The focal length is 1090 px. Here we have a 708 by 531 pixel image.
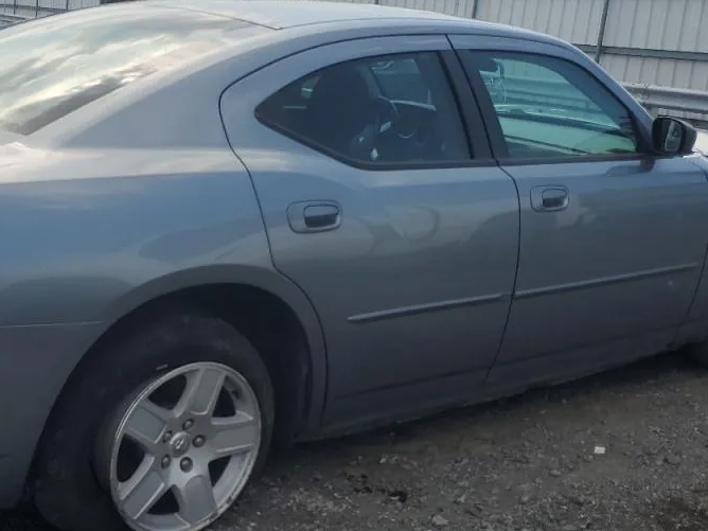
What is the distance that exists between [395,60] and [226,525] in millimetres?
1644

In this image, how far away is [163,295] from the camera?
9.62 feet

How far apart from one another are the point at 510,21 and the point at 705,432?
1590 centimetres

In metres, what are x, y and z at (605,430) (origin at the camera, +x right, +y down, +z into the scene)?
(0.98, 0.65, 4.39)

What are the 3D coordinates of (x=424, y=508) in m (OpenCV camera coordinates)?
(0.22, 0.78, 3.55)

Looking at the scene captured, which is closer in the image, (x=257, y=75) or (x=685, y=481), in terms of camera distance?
(x=257, y=75)

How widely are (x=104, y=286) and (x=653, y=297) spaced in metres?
2.56

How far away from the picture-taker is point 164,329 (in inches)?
116

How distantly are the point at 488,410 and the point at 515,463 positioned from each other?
52 cm

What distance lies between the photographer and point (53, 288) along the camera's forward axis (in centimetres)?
265

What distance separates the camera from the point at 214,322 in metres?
3.08

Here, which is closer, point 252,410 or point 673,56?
point 252,410

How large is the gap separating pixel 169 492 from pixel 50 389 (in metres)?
0.57

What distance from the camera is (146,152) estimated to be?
2.98 metres

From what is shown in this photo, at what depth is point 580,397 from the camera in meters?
4.73

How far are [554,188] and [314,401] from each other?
49.0 inches

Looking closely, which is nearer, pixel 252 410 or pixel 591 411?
pixel 252 410

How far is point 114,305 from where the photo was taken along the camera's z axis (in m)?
2.77

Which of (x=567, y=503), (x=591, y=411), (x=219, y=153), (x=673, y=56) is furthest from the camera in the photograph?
(x=673, y=56)

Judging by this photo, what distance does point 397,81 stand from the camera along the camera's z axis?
12.2 ft

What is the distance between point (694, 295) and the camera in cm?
475

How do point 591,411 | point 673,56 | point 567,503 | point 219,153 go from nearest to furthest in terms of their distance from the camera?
point 219,153 → point 567,503 → point 591,411 → point 673,56

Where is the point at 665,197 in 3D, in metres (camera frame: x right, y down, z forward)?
(1.23, -0.27, 4.47)
